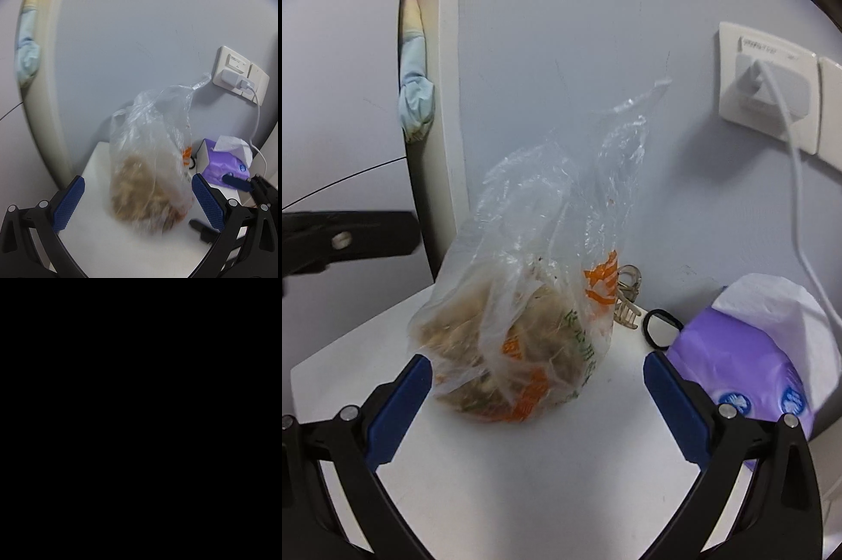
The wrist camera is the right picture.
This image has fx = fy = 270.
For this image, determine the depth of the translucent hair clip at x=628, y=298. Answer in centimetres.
27.2 centimetres
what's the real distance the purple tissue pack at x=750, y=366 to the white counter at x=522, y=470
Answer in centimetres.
16.1 centimetres
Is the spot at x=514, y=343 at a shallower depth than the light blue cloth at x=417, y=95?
yes
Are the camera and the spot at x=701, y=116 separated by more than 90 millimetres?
yes
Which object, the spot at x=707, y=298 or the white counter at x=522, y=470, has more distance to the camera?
the spot at x=707, y=298
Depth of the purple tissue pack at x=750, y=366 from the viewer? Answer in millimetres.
130 millimetres
